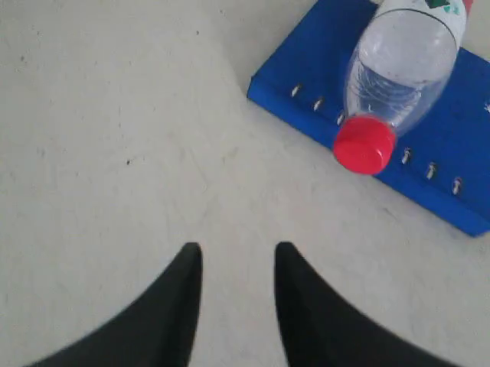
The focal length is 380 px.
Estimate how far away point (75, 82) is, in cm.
28.1
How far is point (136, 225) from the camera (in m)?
0.241
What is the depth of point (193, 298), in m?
0.097
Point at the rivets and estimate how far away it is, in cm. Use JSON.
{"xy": [406, 155], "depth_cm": 26.6}
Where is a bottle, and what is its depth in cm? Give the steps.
Location: (402, 69)
Edges: (349, 63), (439, 95)
Span in the image = √((439 − 349)² + (95 − 63)²) = 96 px
Real span ≈ 6.5 cm
Depth = focal length × real span ÷ span in the image = 380 × 6.5 ÷ 96 = 25.7 cm
